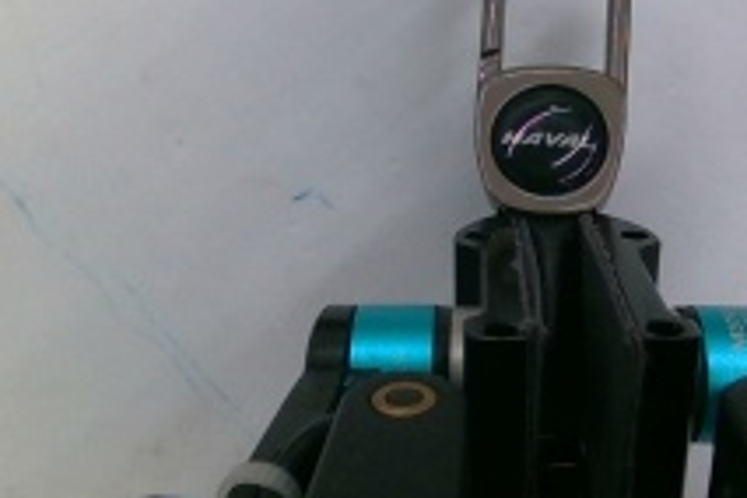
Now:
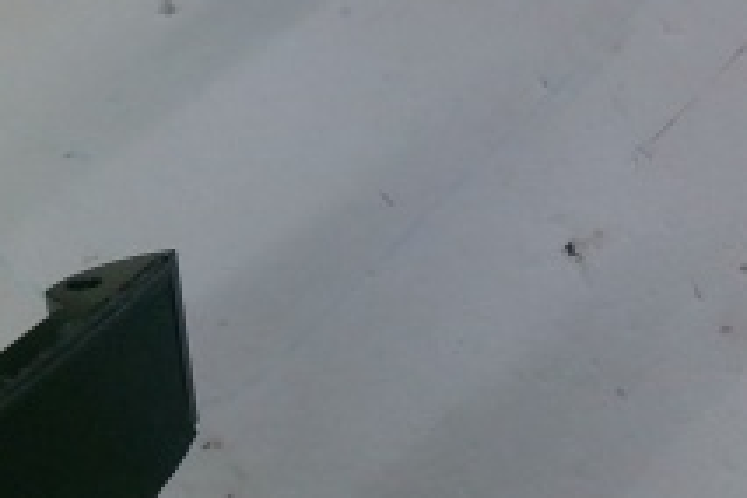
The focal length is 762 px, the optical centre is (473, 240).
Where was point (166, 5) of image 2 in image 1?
out of view
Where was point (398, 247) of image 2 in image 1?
out of view
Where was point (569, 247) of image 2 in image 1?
out of view
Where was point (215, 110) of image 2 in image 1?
hidden
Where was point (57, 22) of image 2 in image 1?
out of view
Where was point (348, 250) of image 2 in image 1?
out of view
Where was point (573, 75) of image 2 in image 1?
out of view
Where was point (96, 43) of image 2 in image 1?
out of view
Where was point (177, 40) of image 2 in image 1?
out of view
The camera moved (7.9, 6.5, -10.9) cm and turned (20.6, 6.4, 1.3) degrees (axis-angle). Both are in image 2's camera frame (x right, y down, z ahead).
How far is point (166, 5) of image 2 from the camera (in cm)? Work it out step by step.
Match in image 1: out of view, so can't triangulate
Depth ≈ 25.5 cm
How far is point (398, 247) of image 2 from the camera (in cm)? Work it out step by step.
Match in image 1: out of view, so can't triangulate
Depth ≈ 22.4 cm
